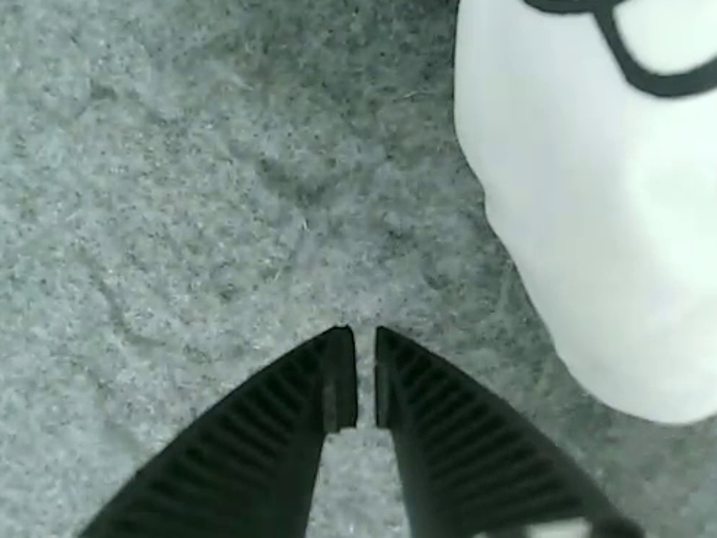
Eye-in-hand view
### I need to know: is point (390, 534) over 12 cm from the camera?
yes

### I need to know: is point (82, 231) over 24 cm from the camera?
no

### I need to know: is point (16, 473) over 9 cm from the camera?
yes

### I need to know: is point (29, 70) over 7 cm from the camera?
yes

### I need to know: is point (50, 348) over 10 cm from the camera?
yes

